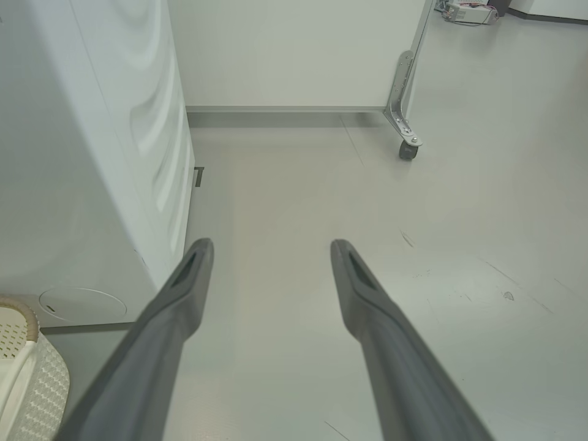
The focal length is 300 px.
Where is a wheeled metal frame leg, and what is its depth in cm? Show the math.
Location: (408, 149)
Edges: (397, 66), (405, 159)
Size in the image = √((405 − 397)² + (159 − 66)²) = 93 px
Physical size ≈ 24.6 cm
Distance from the camera = focal length × physical size / size in the image = 300 × 24.6 / 93 = 79.4 cm
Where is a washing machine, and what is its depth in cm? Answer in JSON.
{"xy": [32, 160], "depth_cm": 23.2}
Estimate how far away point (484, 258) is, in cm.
57.6
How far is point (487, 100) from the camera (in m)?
1.087
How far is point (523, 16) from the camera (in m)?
2.100
